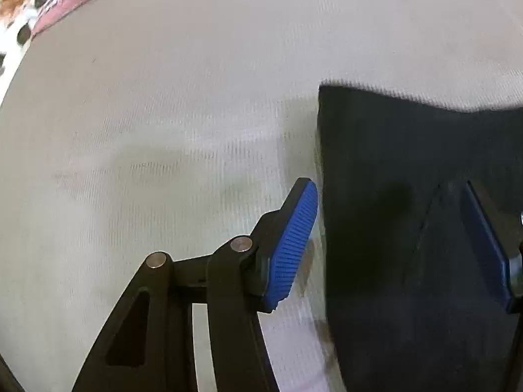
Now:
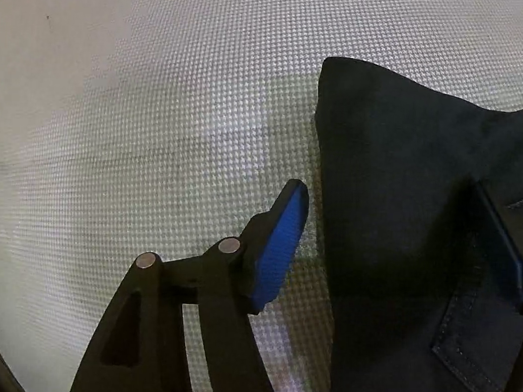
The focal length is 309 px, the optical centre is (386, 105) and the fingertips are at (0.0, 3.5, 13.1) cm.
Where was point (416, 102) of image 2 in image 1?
[396, 114]
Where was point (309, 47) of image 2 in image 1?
[311, 77]
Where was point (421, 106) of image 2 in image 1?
[400, 116]
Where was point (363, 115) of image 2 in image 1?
[352, 129]
